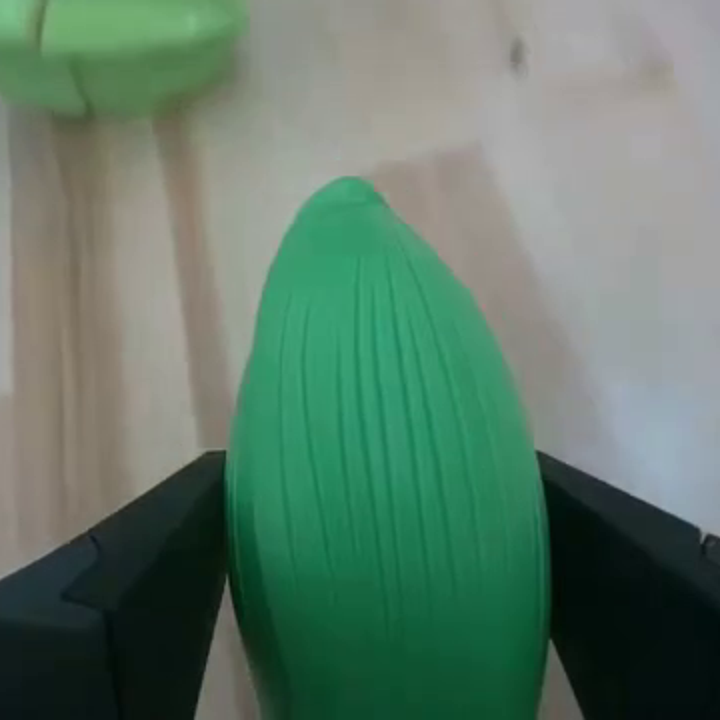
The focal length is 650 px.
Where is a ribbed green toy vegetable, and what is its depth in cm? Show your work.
Position in the image: (379, 461)
Opposite edges: (229, 449), (533, 449)
Size in pixels = 533 − 229 = 304 px
Physical size ≈ 4.1 cm
Distance from the camera = focal length × physical size / size in pixels = 650 × 4.1 / 304 = 8.8 cm
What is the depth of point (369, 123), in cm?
16.9
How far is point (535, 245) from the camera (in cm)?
14.9
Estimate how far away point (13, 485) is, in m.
0.145
